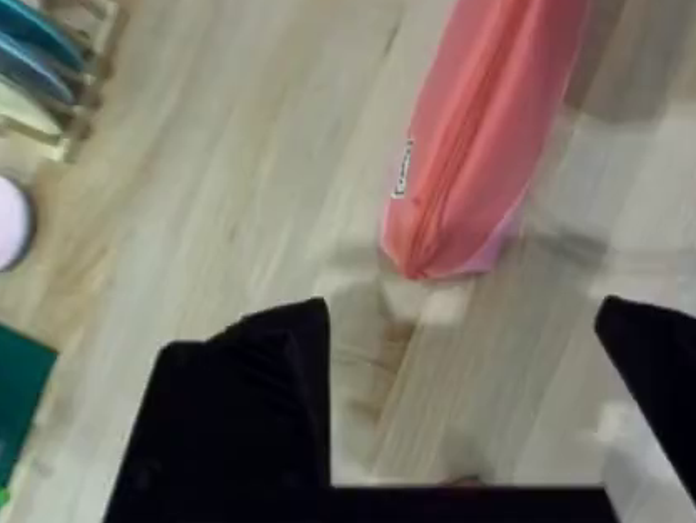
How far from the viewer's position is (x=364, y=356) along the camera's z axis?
41.1 cm

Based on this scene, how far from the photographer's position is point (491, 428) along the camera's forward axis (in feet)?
1.289

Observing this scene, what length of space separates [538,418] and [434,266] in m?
0.123

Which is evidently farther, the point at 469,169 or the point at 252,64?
the point at 252,64

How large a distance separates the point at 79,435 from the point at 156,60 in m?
0.287

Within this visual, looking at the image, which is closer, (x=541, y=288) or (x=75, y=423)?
(x=541, y=288)

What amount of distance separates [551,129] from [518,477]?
0.735 ft

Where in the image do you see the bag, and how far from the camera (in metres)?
(466,149), 0.326 metres

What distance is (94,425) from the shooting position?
0.442 m

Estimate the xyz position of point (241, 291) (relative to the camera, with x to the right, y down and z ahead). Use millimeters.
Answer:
(-76, 21, 431)

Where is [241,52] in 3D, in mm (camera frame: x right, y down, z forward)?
(-78, -153, 446)

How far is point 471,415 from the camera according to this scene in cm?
39.6

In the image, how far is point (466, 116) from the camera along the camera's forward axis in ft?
1.066

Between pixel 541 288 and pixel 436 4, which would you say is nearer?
pixel 541 288

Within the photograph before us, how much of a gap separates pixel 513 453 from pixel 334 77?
0.280 m

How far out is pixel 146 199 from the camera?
45.0 cm

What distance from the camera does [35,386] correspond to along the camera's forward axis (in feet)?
1.479

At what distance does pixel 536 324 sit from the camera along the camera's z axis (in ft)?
1.290
